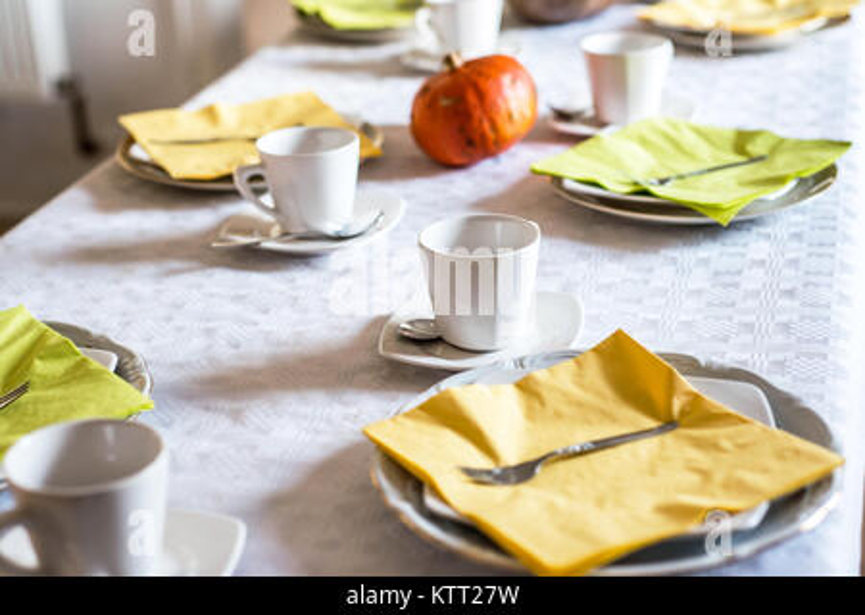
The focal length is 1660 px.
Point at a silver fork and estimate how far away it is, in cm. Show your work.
Location: (556, 454)
Edge pixels: (469, 477), (677, 423)
Apparent span = √((677 - 469)² + (477 - 423)²) = 215 px
Real span ≈ 12.2 cm
Depth = focal length × real span / apparent span = 1660 × 12.2 / 215 = 94.2 cm
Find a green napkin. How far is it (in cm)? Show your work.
Location: (691, 156)
Edge pixels: (537, 164), (829, 164)
Apparent span = 829 - 537 = 292 px
Real span ≈ 24.5 cm
Depth = focal length × real span / apparent span = 1660 × 24.5 / 292 = 139.3 cm
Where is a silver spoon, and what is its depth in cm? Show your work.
Location: (300, 235)
Edge pixels: (210, 245), (381, 220)
Apparent span = √((381 - 210)² + (245 - 220)²) = 173 px
Real span ≈ 13.6 cm
Depth = focal length × real span / apparent span = 1660 × 13.6 / 173 = 130.5 cm
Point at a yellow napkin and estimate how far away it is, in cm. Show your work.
Location: (596, 481)
Edge pixels: (366, 431), (842, 462)
Apparent span = √((842 - 366)² + (462 - 431)²) = 477 px
Real span ≈ 27.1 cm
Depth = focal length × real span / apparent span = 1660 × 27.1 / 477 = 94.3 cm
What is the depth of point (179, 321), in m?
1.187
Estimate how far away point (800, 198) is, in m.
1.312
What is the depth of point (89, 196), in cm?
146.0
